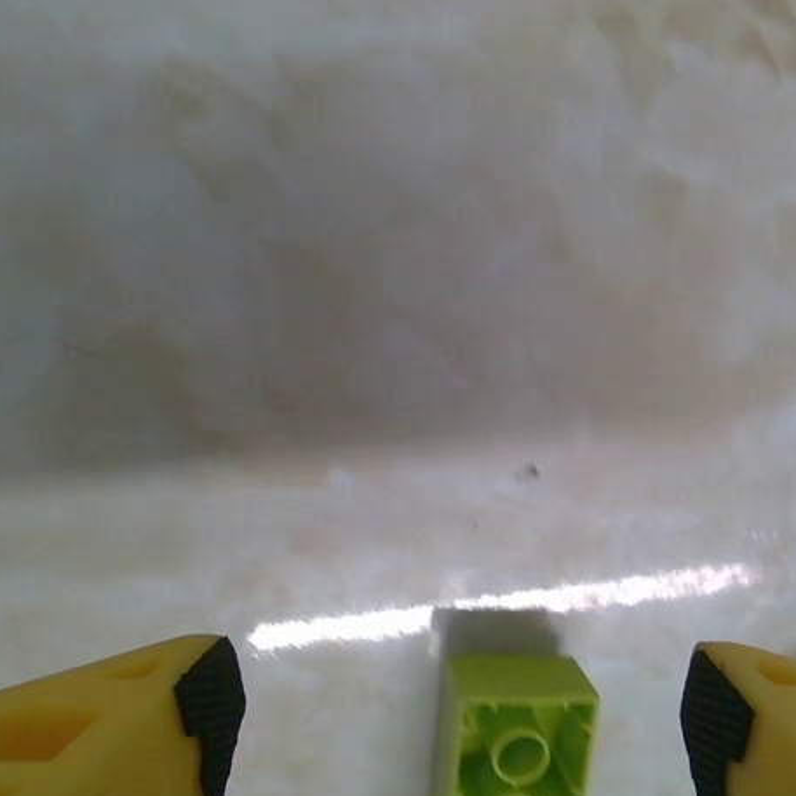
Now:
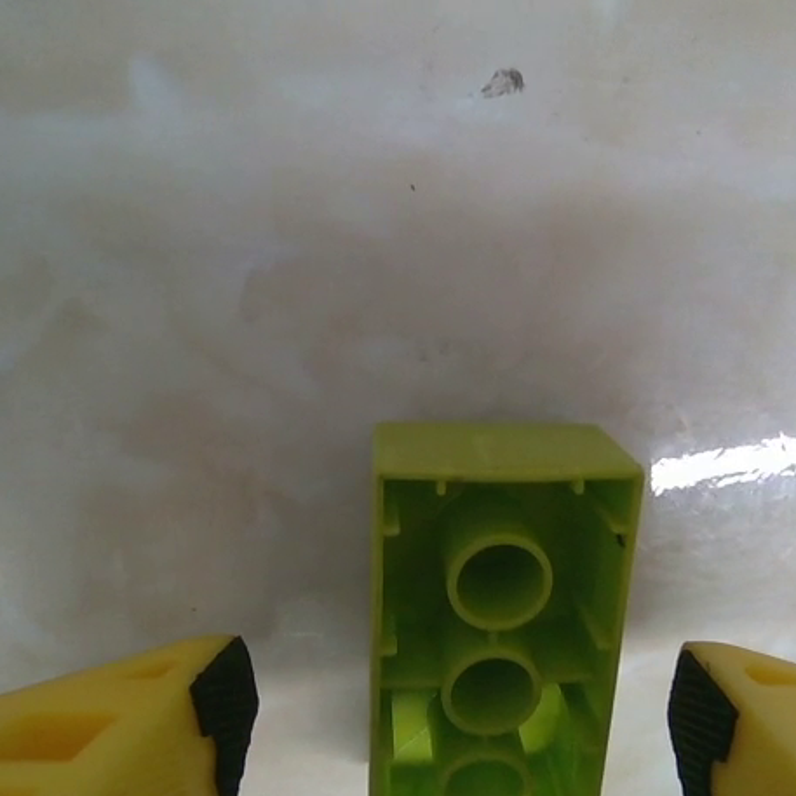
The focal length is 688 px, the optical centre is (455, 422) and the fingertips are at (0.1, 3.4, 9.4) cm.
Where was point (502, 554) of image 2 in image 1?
[522, 741]
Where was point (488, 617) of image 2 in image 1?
[513, 775]
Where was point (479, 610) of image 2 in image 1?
[508, 771]
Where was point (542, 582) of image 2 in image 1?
[543, 756]
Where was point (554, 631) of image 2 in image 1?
[548, 780]
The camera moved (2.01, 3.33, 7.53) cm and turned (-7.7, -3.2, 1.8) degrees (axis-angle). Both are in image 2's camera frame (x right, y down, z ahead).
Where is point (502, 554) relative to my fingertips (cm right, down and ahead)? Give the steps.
Match in image 1: (522, 741)
Lens distortion: small
With the camera's turn undone = (522, 741) rotated by (7.7, 3.2, -1.8) degrees = (565, 634)
Shift in y = 634 - 554 = 80 px
Pixels from centre = 634 - 422 = 212 px
Depth = (focal length * move down - pixels from centre * move ahead) / shift = (688 * 3.33 - 212 * 7.53) / 80 = (2291.04 - 1596.36) / 80 = 694.68 / 80 = 8.7 cm
Right of the camera = (x - centre x) * depth / focal length = (502 - 455) * 8.7 / 688 = 0.6 cm
Down from the camera = (y - centre y) * depth / focal length = (554 - 422) * 8.7 / 688 = 1.7 cm
From the fingertips = (right, down, depth) - fingertips = (0.6, 1.7, 8.7) - (0.1, 3.4, 9.4) = (0.5, -1.7, -0.7) cm
Between the fingers? no
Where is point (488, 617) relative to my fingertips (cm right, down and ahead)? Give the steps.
Match in image 1: (513, 775)
Lens distortion: small
With the camera's turn undone = (513, 775) rotated by (7.7, 3.2, -1.8) degrees = (557, 665)
Shift in x = 557 - 488 = 69 px
Pixels from centre = 557 - 455 = 102 px
Depth = (focal length * move right - pixels from centre * move ahead) / shift = (688 * 2.01 - 102 * 7.53) / 69 = (1382.88 - 768.06) / 69 = 614.82 / 69 = 8.9 cm
Right of the camera = (x - centre x) * depth / focal length = (488 - 455) * 8.9 / 688 = 0.4 cm
Down from the camera = (y - centre y) * depth / focal length = (617 - 422) * 8.9 / 688 = 2.5 cm
From the fingertips = (right, down, depth) - fingertips = (0.4, 2.5, 8.9) - (0.1, 3.4, 9.4) = (0.3, -0.9, -0.5) cm
Between the fingers? maybe
